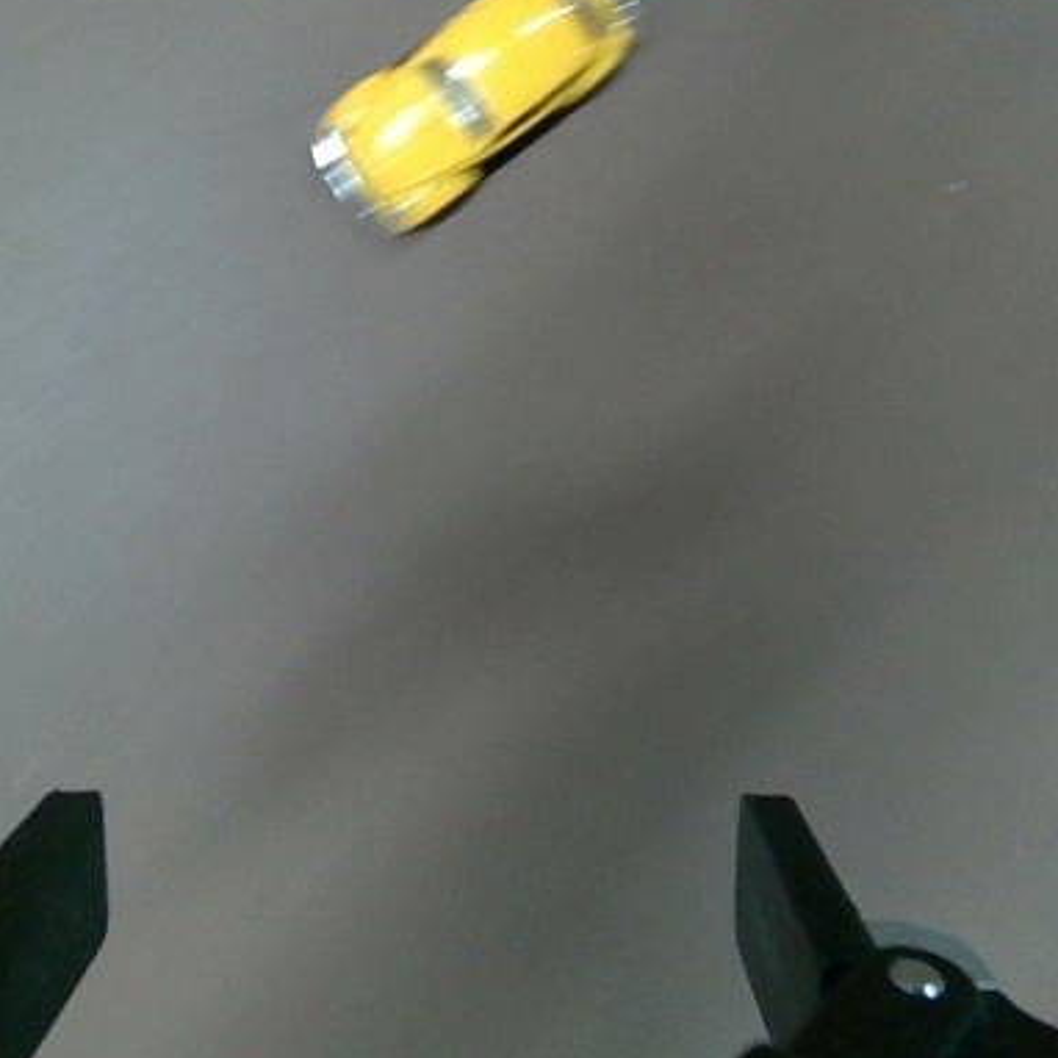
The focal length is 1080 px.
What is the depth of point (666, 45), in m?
0.38
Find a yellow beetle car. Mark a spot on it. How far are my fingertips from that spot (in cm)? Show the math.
Where the fingertips would meet: pixel (425, 819), depth ≈ 16.4 cm
Yellow beetle car: pixel (408, 139), depth ≈ 33.7 cm
Ahead = object depth - fingertip depth = 33.7 - 16.4 = 17.3 cm
Right of the fingertips ≈ -1.6 cm
Down from the fingertips ≈ -14.8 cm
Distance = sqrt(ahead^2 + right^2 + down^2) = sqrt(17.3^2 + (-1.6)^2 + (-14.8)^2) = 22.8 cm
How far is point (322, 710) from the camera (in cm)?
36.3
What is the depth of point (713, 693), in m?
0.39
